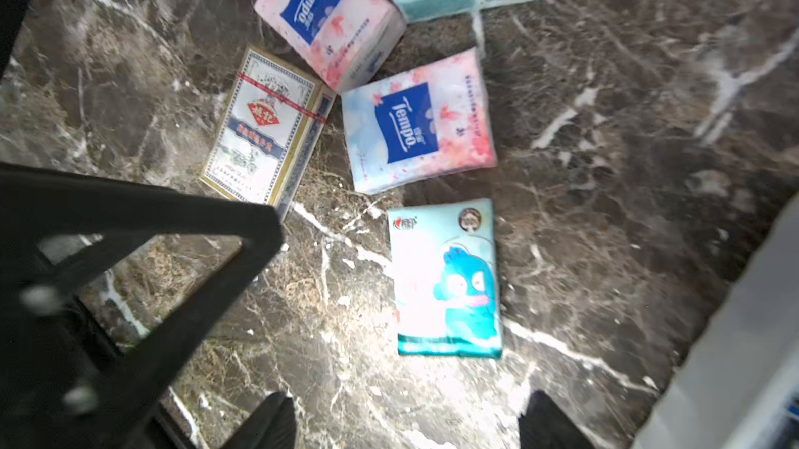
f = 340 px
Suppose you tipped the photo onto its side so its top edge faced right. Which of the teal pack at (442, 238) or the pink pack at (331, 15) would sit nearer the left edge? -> The teal pack
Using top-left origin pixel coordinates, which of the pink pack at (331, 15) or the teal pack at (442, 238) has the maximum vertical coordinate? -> The teal pack
